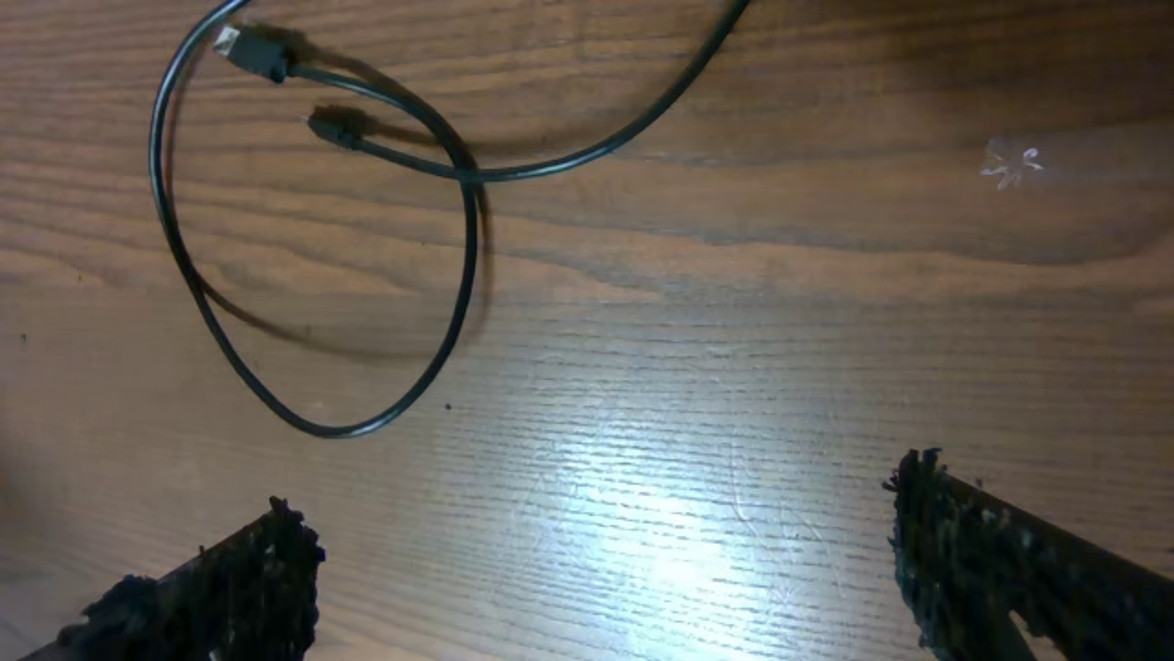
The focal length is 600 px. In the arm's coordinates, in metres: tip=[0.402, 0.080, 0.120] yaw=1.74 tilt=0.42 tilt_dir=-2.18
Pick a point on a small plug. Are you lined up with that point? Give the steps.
Small plug: pixel (243, 44)
Where the gripper would land: (691, 376)
Offset right in the picture ≈ -0.179 m
Offset up in the picture ≈ 0.126 m
Picture right, in the arm's axes = (cos(yaw), sin(yaw)) = (cos(1.74), sin(1.74)) = (-0.168, 0.986)
Picture up, in the arm's axes = (-sin(yaw), cos(yaw)) = (-0.986, -0.168)
Move = offset right × picture right + offset up × picture up = -0.179 × (-0.168, 0.986) + 0.126 × (-0.986, -0.168) = (-0.094, -0.198) m
Goal = tip + move = (0.402, 0.080) + (-0.094, -0.198) = (0.308, -0.118) m
Distance to move = √((-0.094)² + (-0.198)²) = 0.219 m
Lined up (within 0.02 m)? 0.219 ≥ 0.02, so no
